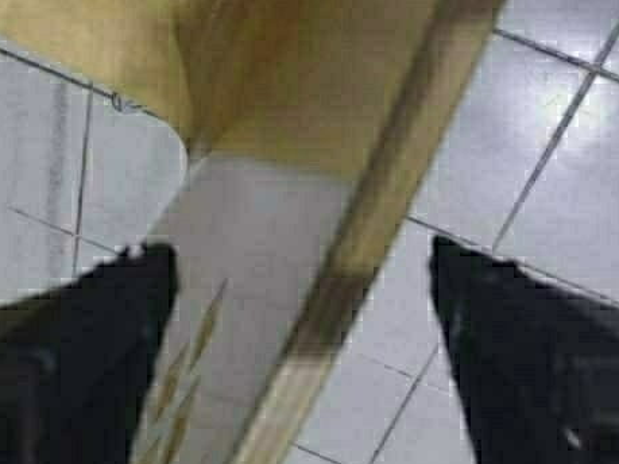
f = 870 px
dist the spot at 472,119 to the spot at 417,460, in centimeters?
62.6 cm
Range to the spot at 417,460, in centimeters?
139.1 cm
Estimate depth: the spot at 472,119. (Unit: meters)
1.008 m
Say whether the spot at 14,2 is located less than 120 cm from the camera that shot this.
yes
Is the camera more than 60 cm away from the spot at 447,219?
yes
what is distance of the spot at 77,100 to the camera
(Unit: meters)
1.111 m
